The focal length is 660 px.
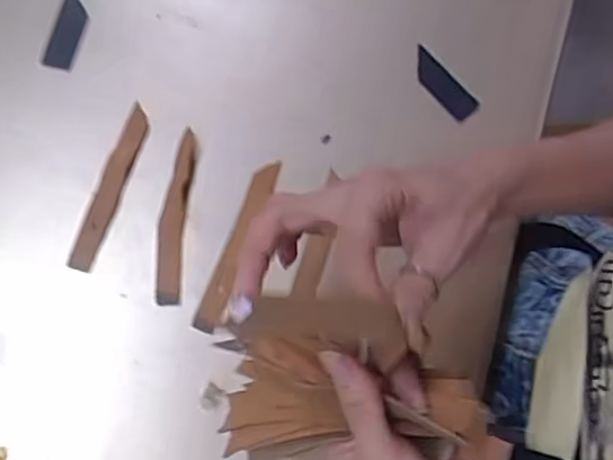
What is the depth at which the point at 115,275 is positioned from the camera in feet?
1.427

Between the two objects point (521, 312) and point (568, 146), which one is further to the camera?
point (521, 312)

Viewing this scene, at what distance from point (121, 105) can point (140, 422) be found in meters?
0.221

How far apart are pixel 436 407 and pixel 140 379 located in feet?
0.657

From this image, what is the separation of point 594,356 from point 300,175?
9.01 inches

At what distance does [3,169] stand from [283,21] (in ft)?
0.772

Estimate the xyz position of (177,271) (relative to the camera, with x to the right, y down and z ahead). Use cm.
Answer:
(-8.6, 2.7, 43.7)

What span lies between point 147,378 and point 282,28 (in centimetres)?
28.3

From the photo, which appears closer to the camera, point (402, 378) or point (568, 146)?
point (402, 378)

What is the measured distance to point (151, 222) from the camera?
446 mm

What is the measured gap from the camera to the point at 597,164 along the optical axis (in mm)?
395

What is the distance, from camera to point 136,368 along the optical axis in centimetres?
42.6

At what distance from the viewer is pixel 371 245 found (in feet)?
0.966

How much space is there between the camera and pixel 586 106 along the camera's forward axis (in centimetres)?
87.7

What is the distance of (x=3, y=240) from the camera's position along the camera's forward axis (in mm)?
437

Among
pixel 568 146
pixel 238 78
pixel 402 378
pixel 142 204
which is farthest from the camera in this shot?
pixel 238 78

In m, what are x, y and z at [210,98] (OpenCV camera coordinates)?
(-0.071, -0.097, 0.483)

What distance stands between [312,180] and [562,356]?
0.221m

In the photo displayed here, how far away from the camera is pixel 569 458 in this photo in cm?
44.7

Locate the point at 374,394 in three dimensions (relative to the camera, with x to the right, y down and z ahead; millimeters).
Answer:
(31, 75, 299)

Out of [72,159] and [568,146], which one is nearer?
[568,146]

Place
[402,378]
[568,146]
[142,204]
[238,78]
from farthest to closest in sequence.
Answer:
1. [238,78]
2. [142,204]
3. [568,146]
4. [402,378]

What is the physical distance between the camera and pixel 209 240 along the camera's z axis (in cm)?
44.7
